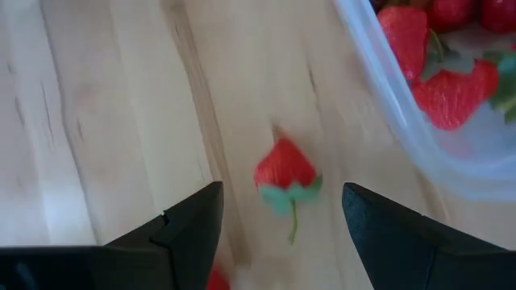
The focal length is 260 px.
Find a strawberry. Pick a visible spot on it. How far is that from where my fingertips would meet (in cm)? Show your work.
Where the fingertips would meet: pixel (284, 193), depth ≈ 11.0 cm
Strawberry: pixel (450, 96), depth ≈ 12.0 cm
Ahead = object depth - fingertip depth = 12.0 - 11.0 = 1.0 cm
Right of the fingertips ≈ 7.8 cm
Down from the fingertips ≈ -4.3 cm
Total distance = sqrt(ahead^2 + right^2 + down^2) = sqrt(1.0^2 + 7.8^2 + (-4.3)^2) = 9.0 cm
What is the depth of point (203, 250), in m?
0.08
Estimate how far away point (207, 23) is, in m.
0.17
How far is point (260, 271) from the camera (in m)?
0.16
